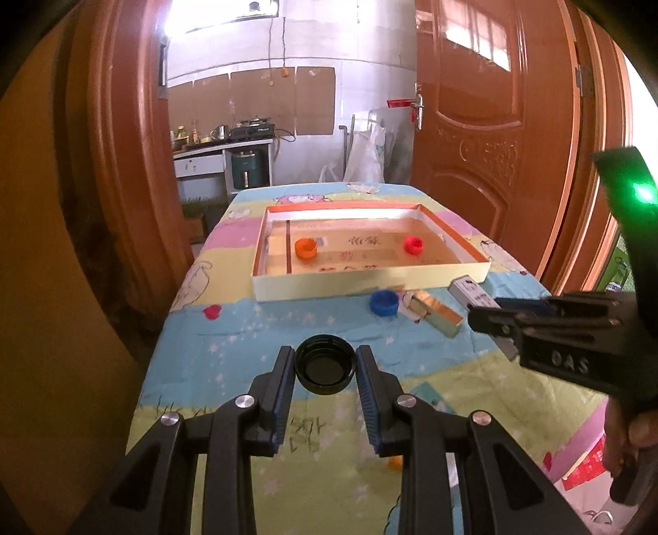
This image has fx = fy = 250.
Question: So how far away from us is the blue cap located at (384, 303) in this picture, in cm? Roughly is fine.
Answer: 26 cm

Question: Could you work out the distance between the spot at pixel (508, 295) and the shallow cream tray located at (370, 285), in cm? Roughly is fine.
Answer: 20 cm

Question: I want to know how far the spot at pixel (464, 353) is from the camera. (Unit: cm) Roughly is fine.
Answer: 21 cm

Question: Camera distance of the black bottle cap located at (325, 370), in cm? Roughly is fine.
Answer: 12 cm

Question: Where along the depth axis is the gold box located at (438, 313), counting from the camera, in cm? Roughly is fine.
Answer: 23 cm

